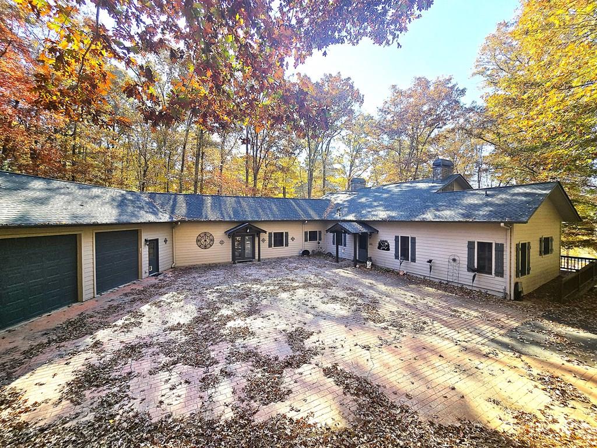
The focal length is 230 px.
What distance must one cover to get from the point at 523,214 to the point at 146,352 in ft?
38.9

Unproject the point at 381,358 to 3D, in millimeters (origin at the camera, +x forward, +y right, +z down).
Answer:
(4988, 1781, 2880)

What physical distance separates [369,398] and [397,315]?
380 centimetres

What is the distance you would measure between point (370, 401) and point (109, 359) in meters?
5.17

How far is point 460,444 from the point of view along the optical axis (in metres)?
3.06

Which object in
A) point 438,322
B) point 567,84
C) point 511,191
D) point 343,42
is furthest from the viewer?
point 511,191

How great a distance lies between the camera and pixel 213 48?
397 centimetres

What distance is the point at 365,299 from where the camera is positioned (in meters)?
8.49

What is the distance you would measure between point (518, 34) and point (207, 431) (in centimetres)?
1412

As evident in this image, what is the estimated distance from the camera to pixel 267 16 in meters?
3.83

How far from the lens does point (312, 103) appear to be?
4.30 metres

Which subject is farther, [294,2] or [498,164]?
[498,164]

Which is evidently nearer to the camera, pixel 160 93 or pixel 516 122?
pixel 516 122

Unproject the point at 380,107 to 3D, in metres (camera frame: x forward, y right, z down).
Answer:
(23.42, 8.30, -11.76)

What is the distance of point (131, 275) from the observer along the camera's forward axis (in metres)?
10.2

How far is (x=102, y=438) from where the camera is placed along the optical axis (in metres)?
3.06

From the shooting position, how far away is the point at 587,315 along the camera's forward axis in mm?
7285

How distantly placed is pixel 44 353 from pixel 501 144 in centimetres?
2343

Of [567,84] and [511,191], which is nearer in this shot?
[567,84]

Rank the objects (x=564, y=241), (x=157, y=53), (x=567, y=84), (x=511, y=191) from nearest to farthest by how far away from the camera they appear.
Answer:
(x=157, y=53)
(x=567, y=84)
(x=511, y=191)
(x=564, y=241)

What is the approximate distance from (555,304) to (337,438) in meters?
10.0

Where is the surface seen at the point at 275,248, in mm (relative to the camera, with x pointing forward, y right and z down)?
(16312, -1614, 1737)

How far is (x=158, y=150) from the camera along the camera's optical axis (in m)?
19.8
